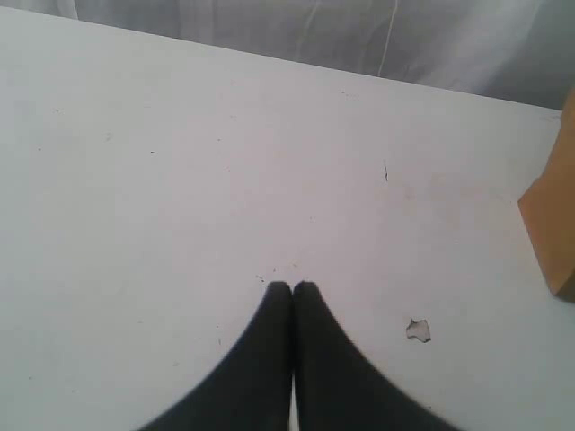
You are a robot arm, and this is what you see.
Prompt: What is the distance between the surface at (x=377, y=267) and the surface at (x=237, y=239), measured point to point? Tell me briefly.
Response: roughly 13.3 cm

Prompt: Can you tell how far the surface at (x=190, y=160) is from the camera? Tell me briefly.
Response: Maybe 49.2 cm.

Prompt: What distance separates the surface at (x=169, y=306) from the camera? Tell me briefly.
Response: I'd estimate 34.9 cm.

Prompt: How far does the surface at (x=372, y=308) lie from the point of view of this shot? Tell me briefly.
Response: Its depth is about 37.4 cm.

Prompt: What distance separates the surface at (x=237, y=239) from the camera? Tell me briefly.
Response: Roughly 41.2 cm.

Prompt: Measure how far the surface at (x=348, y=182) and the surface at (x=372, y=308) are from each other. Tell me briefly.
Response: Roughly 16.8 cm in a straight line.

Prompt: I'm wondering how far the surface at (x=190, y=160) is from the surface at (x=284, y=330). Tell me briefly.
Response: It's about 42.1 cm.

